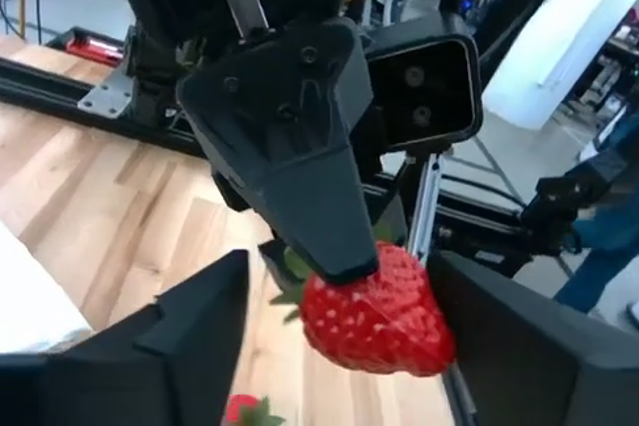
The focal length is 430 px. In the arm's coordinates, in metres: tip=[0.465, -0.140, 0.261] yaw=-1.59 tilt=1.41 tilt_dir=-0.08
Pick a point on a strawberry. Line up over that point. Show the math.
Strawberry: pixel (379, 315)
Going straight down, the gripper lands at: (343, 267)
Error right in the picture ~ 0.002 m
Error up in the picture ~ -0.023 m
Picture right, in the arm's axes = (cos(yaw), sin(yaw)) = (cos(-1.59), sin(-1.59)) = (-0.019, -1.000)
Picture up, in the arm's axes = (-sin(yaw), cos(yaw)) = (1.000, -0.019)
Move = error right * picture right + error up * picture up = 0.002 * (-0.019, -1.000) + (-0.023) * (1.000, -0.019) = (-0.023, -0.002) m
Goal = tip + move = (0.465, -0.140) + (-0.023, -0.002) = (0.442, -0.142) m
Length of the move = sqrt((-0.023)**2 + (-0.002)**2) = 0.023 m
Lined up already (within 0.02 m)? 0.023 >= 0.02, so no
